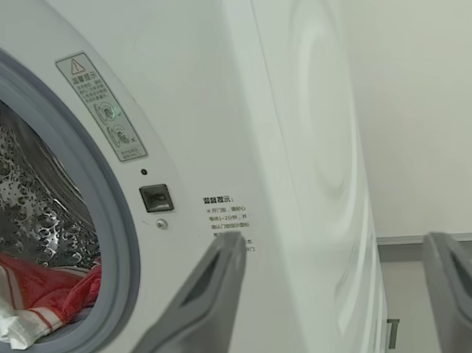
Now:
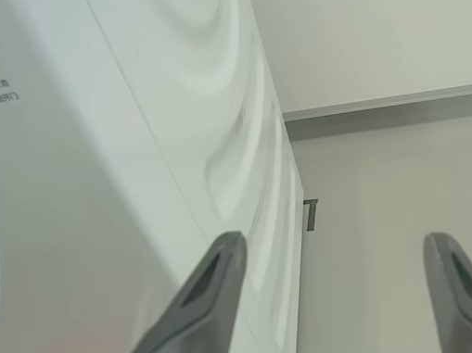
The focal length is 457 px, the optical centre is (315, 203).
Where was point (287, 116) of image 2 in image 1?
[380, 240]
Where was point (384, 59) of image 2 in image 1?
[466, 200]
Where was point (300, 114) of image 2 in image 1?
[391, 239]
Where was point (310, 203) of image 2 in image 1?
[392, 322]
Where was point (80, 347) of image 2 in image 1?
out of view
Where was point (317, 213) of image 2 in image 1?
[398, 332]
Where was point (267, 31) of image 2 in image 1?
[367, 171]
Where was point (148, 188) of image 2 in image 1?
[309, 310]
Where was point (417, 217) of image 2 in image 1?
out of view
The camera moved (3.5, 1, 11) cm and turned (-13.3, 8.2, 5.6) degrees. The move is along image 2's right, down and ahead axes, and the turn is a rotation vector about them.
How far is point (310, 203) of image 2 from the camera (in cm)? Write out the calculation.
In image 1: (392, 322)
Lens distortion: small
Without the rotation = (392, 322) rotated by (13.3, -8.2, -5.6) degrees = (330, 208)
Disparity in x = 330 − 310 = 20 px
Pixels from centre = 330 − 315 = 15 px
Depth = (focal length × move right − pixels from centre × move ahead) ÷ disparity = (457 × 3.5 − 15 × 11) ÷ 20 = (1599.5 − 165) ÷ 20 = 1434.5 ÷ 20 = 71.7 cm
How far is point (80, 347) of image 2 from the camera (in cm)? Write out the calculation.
In image 1: out of view, so can't triangulate
Estimated depth ≈ 29.0 cm
